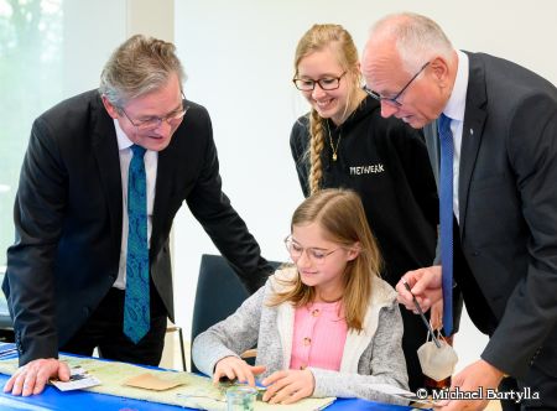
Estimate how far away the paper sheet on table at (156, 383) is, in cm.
209.0
